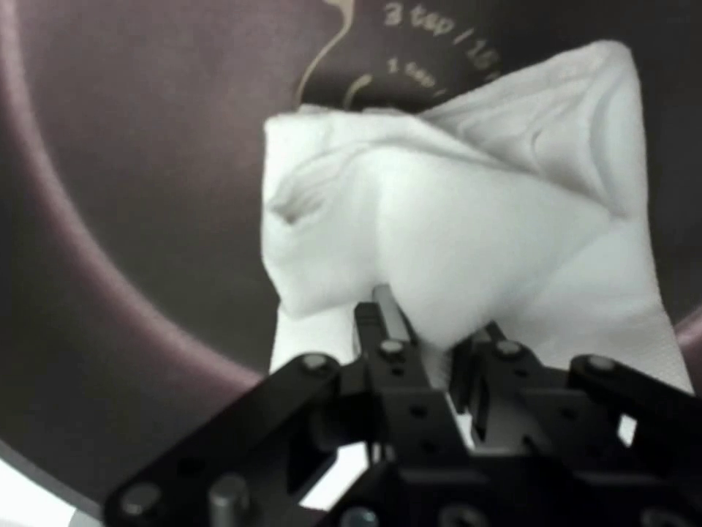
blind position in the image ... not visible
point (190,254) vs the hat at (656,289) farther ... not in the image
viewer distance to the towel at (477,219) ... 0.152 meters
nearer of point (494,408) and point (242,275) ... point (494,408)
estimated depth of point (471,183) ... 0.150 meters
